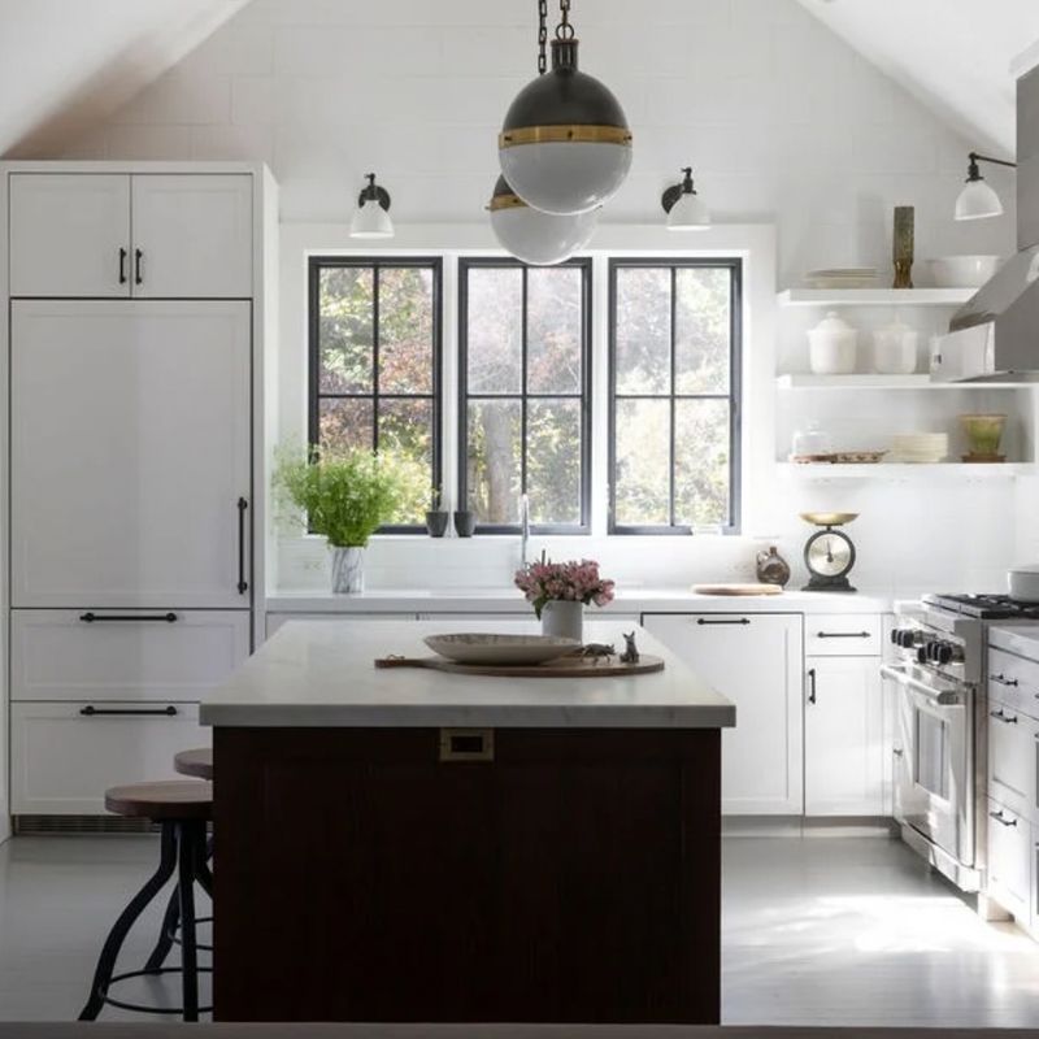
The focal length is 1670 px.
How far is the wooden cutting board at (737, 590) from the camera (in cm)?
652.3
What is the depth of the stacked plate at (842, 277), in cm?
663.7
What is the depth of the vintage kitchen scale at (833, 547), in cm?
674.2
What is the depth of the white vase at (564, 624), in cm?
441.4
